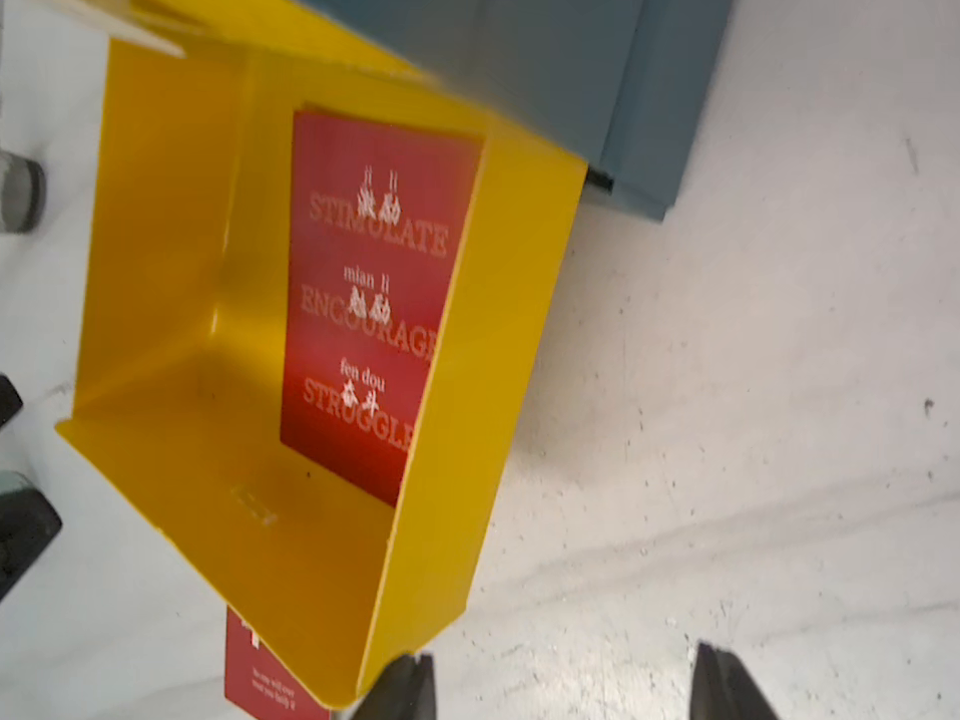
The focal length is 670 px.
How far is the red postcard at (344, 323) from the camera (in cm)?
28.0
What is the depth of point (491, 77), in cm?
15.9
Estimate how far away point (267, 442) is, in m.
0.314
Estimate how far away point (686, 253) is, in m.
0.288
